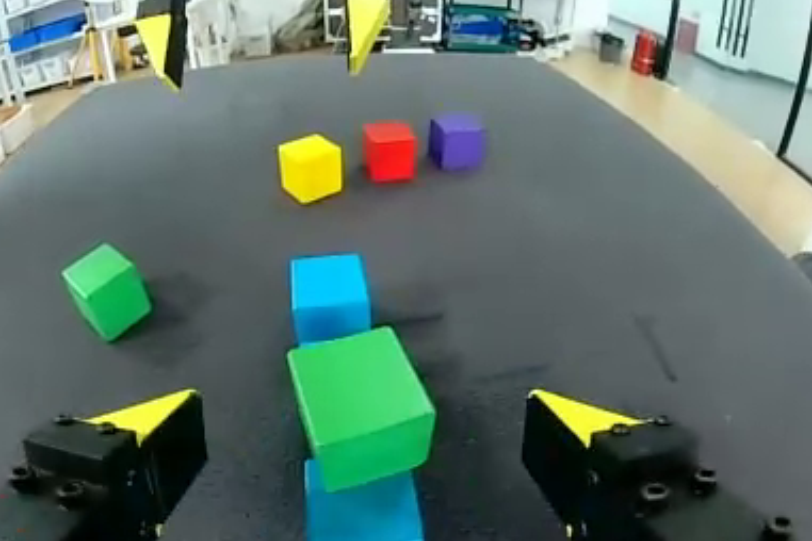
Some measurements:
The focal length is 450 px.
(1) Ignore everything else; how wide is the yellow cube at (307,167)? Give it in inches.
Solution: Something like 1.6 in.
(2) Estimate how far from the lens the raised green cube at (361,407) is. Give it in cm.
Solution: 10.0 cm, roughly.
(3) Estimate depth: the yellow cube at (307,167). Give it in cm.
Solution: Estimated at 27.5 cm.
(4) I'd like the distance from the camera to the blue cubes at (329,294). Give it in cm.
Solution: I'd estimate 17.5 cm.
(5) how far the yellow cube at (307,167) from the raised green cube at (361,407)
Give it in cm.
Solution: I'd say 19.9 cm.
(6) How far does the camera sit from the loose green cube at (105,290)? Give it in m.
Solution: 0.177 m.
